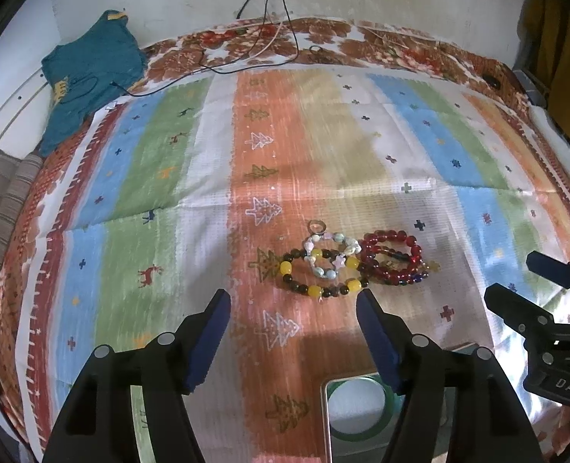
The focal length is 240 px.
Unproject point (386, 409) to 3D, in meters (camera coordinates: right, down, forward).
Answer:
(0.094, 0.169, 0.162)

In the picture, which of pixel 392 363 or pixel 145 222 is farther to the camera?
pixel 145 222

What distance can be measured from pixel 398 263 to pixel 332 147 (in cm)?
19.0

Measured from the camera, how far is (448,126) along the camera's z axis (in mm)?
380

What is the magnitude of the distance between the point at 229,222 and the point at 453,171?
353mm

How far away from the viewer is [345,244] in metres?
0.255

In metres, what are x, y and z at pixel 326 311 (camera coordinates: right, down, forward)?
(0.040, 0.078, 0.219)

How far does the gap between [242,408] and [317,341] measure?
0.095 metres

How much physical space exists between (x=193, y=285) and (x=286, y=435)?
0.570ft

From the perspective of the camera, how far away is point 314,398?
17.5 cm

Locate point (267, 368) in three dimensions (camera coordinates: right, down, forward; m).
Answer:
(-0.017, 0.122, 0.187)

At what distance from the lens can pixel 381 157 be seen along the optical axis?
1.037ft

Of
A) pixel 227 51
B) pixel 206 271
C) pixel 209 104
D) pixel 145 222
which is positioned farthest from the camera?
pixel 227 51

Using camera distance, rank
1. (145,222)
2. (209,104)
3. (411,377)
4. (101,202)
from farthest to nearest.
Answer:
(209,104), (101,202), (145,222), (411,377)

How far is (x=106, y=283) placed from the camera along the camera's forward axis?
0.746 feet

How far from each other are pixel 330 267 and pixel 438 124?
394mm

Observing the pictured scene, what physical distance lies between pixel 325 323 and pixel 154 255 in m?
0.202

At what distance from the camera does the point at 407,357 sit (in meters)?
0.066

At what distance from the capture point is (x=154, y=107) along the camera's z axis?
41.5cm

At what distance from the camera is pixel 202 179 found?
30.0 cm

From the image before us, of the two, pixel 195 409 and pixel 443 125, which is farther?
pixel 443 125

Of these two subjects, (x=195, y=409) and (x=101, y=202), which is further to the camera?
(x=101, y=202)

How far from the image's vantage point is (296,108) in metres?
0.379
